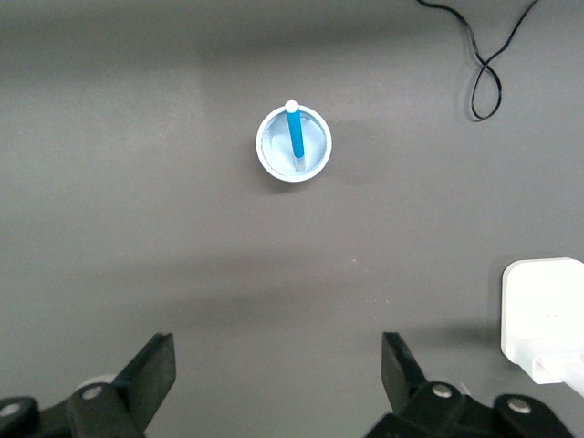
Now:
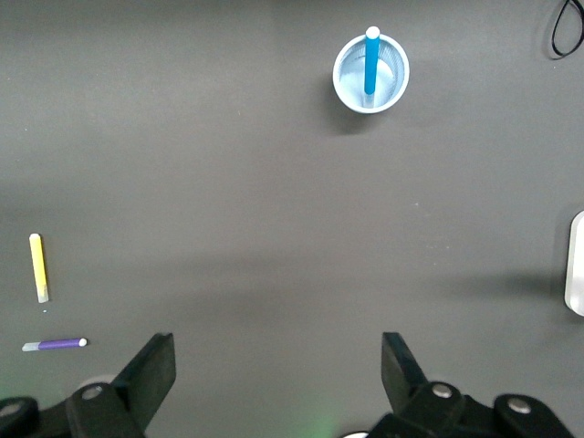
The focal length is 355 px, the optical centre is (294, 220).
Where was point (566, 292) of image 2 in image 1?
[501, 341]
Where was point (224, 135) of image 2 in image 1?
[157, 195]
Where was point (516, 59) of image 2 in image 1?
[441, 121]
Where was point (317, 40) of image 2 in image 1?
[247, 101]
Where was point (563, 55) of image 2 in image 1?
[483, 118]
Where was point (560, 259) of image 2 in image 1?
[495, 310]
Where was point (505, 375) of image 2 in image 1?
hidden
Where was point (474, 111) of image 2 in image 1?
[404, 170]
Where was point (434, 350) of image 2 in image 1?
[380, 403]
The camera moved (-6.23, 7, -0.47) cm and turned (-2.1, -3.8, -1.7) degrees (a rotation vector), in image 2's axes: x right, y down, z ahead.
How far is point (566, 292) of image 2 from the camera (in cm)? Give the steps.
Match in image 1: (501, 341)
Lens distortion: small
Without the rotation = (501, 341) rotated by (2.1, 3.8, 1.7) degrees = (527, 338)
Parallax in y = 338 - 292 = 46 px
Pixels from centre = 338 - 220 = 118 px
Depth = (focal length × move down - pixels from centre × move ahead) / parallax = (355 × 7 - 118 × (-0.47)) / 46 = (2485 - (-55.46)) / 46 = 2540.46 / 46 = 55.2 cm
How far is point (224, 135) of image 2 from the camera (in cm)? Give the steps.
Match in image 1: (157, 195)
Lens distortion: small
Without the rotation = (157, 195) rotated by (2.1, 3.8, 1.7) degrees = (184, 179)
Parallax in y = 179 - 135 = 44 px
Pixels from centre = 179 - 220 = -41 px
Depth = (focal length × move down - pixels from centre × move ahead) / parallax = (355 × 7 - (-41) × (-0.47)) / 44 = (2485 - 19.27) / 44 = 2465.73 / 44 = 56.0 cm
